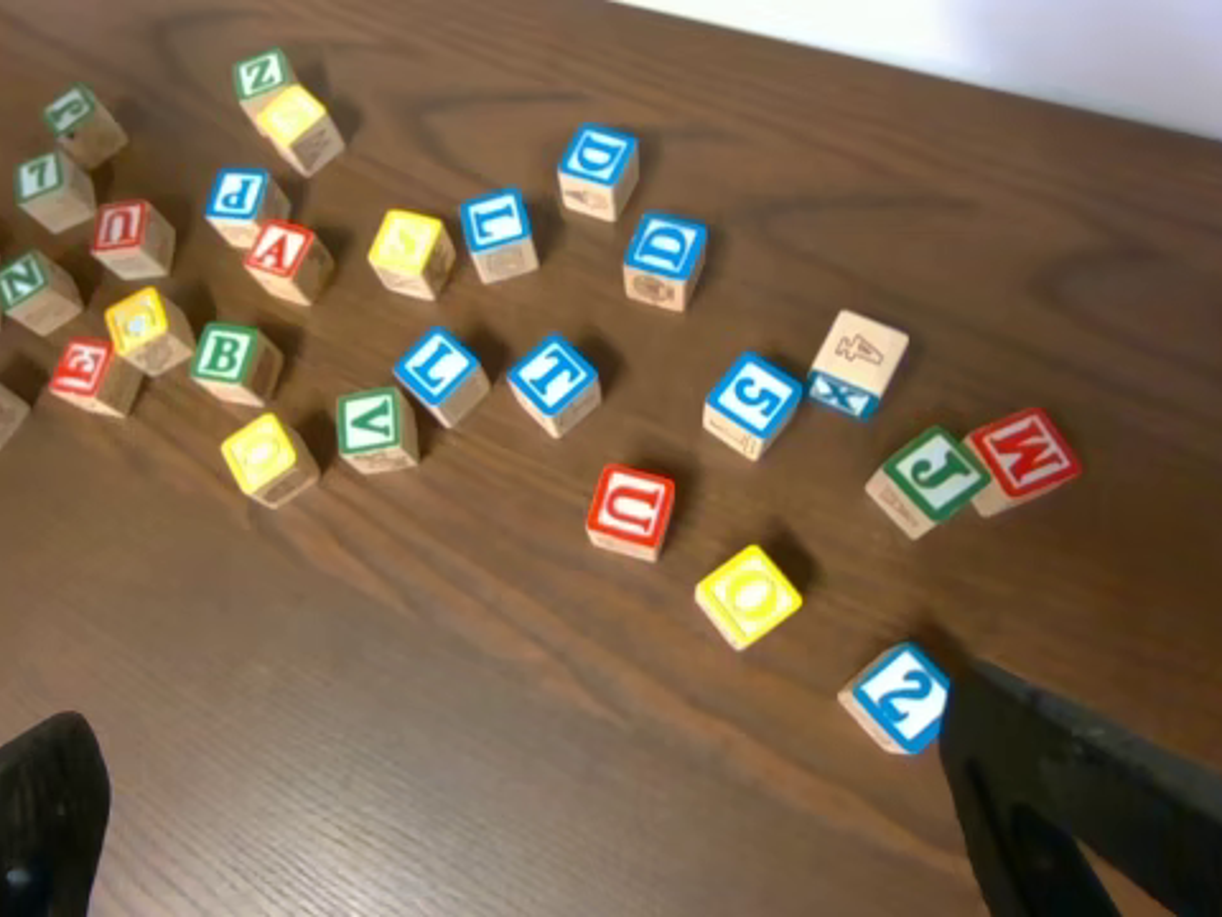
1. Which way does the yellow block near (747, 597) slide in the picture if it's pulled toward the yellow-topped cube near (413, 253), left or right?
left
2. Does a tool sliding straight from the yellow block near (747, 597) to the yellow-topped cube near (413, 253) move toward the image's right edge?
no
